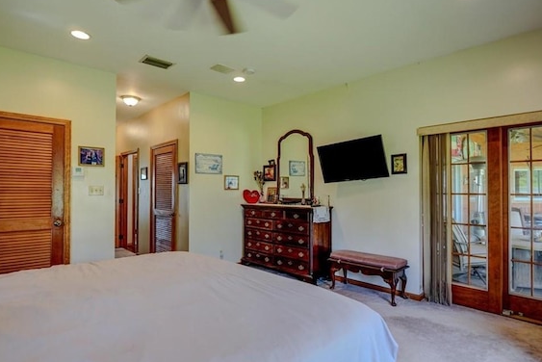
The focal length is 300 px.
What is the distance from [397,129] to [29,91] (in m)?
4.17

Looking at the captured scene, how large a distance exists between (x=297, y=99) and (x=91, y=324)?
4.31 m

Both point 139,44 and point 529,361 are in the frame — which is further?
point 139,44

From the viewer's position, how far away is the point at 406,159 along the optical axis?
3.63 metres

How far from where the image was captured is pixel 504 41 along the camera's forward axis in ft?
9.75

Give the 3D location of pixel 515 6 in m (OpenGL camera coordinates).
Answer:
(1.96, 1.40, -2.45)

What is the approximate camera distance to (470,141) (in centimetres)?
330

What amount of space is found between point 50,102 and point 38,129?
33 cm

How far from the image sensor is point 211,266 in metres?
2.08

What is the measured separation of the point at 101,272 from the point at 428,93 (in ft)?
11.9

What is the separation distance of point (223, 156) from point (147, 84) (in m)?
1.50

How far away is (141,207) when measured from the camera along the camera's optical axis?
597 cm

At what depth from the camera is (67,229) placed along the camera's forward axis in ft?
11.2

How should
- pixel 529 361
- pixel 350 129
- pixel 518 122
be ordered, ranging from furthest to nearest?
pixel 350 129, pixel 518 122, pixel 529 361

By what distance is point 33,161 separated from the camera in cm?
327

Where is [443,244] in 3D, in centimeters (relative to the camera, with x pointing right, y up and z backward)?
(192, -70, -336)

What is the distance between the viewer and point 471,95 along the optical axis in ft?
10.4

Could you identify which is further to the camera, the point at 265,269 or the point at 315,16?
the point at 265,269

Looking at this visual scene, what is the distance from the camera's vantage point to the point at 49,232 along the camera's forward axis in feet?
10.9

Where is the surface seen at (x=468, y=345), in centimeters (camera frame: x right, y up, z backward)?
(159, -133, -243)

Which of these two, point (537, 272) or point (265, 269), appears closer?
point (537, 272)

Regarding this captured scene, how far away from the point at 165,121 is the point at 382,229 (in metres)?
3.88

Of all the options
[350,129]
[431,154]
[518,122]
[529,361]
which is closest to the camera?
[529,361]
